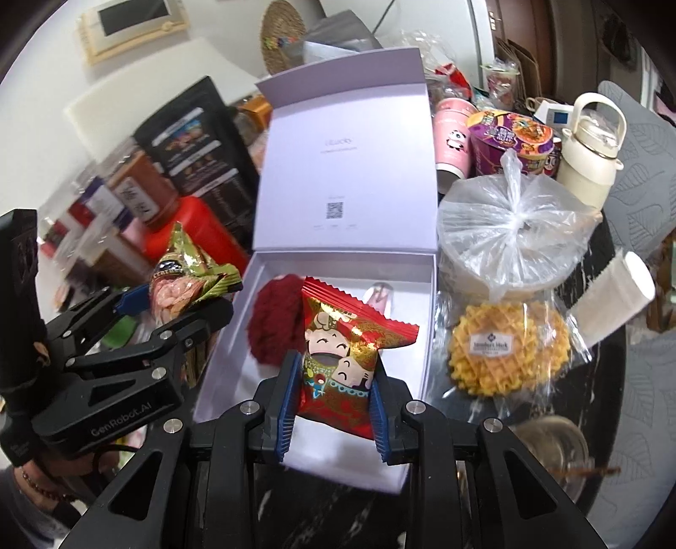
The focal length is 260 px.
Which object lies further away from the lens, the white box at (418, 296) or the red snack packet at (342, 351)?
white box
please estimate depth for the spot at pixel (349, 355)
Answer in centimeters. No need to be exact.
9
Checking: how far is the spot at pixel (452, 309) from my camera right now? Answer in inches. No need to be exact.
9
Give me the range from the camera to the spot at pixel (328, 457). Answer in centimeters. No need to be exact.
22
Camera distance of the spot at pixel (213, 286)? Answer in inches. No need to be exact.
5
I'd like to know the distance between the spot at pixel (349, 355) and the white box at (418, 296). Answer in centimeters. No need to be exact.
21
